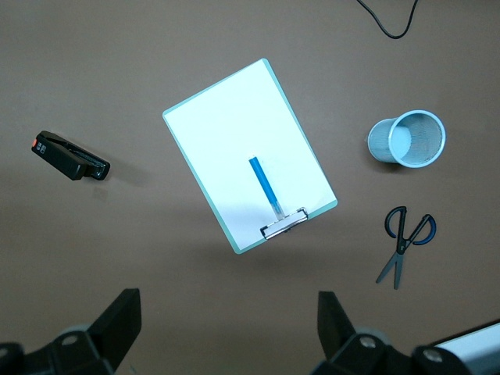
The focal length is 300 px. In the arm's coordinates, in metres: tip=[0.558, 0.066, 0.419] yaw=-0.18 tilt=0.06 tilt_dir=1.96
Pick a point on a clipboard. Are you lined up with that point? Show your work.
Clipboard: at (240, 120)
Going straight down, the gripper lands at: (251, 205)
Gap right in the picture ≈ -0.018 m
Gap up in the picture ≈ 0.160 m
Picture right, in the arm's axes = (cos(yaw), sin(yaw)) = (cos(-0.18), sin(-0.18)) = (0.984, -0.179)
Picture up, in the arm's axes = (-sin(yaw), cos(yaw)) = (0.179, 0.984)
Move = gap right × picture right + gap up × picture up = -0.018 × (0.984, -0.179) + 0.160 × (0.179, 0.984) = (0.011, 0.161) m
Target = tip + move = (0.558, 0.066) + (0.011, 0.161) = (0.569, 0.227) m
Length of the move = √(0.011² + 0.161²) = 0.161 m
Lined up (within 0.02 m)? 0.161 ≥ 0.02, so no
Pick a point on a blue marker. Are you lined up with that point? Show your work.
Blue marker: at (254, 162)
Going straight down, the gripper lands at: (251, 205)
Gap right in the picture ≈ 0.008 m
Gap up in the picture ≈ 0.082 m
Picture right, in the arm's axes = (cos(yaw), sin(yaw)) = (cos(-0.18), sin(-0.18)) = (0.984, -0.179)
Picture up, in the arm's axes = (-sin(yaw), cos(yaw)) = (0.179, 0.984)
Move = gap right × picture right + gap up × picture up = 0.008 × (0.984, -0.179) + 0.082 × (0.179, 0.984) = (0.023, 0.079) m
Target = tip + move = (0.558, 0.066) + (0.023, 0.079) = (0.581, 0.145) m
Length of the move = √(0.023² + 0.079²) = 0.082 m
Lined up (within 0.02 m)? 0.082 ≥ 0.02, so no
